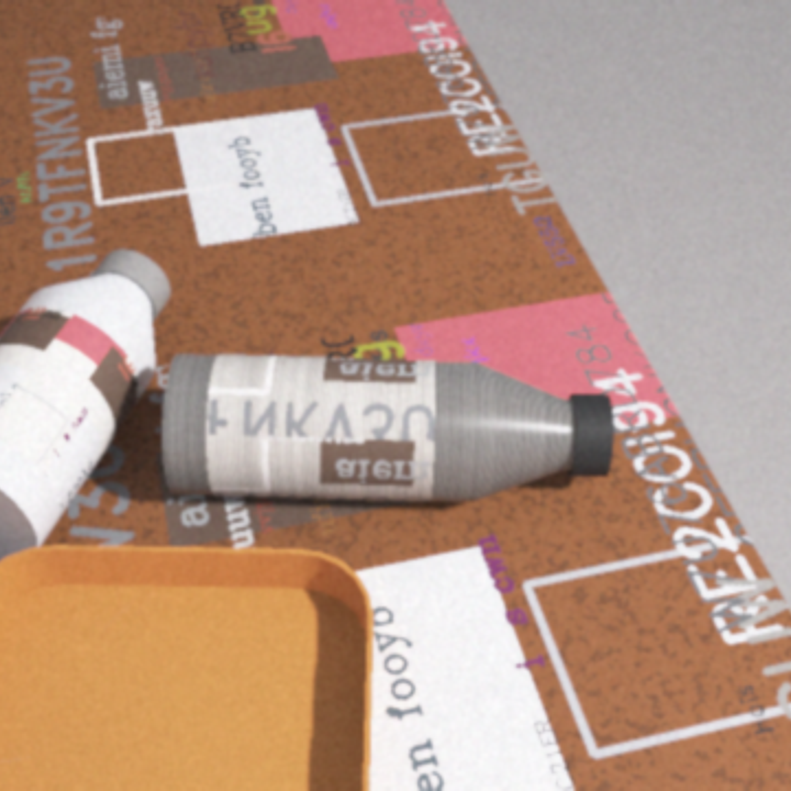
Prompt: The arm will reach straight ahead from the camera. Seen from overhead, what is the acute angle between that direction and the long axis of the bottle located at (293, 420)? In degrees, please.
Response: ~89°

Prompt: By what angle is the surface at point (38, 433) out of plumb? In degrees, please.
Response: ~47°

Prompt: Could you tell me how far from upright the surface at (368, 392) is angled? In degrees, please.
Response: ~78°

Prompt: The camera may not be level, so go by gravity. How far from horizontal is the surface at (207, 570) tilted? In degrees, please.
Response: ~90°

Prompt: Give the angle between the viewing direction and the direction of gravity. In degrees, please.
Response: ~44°

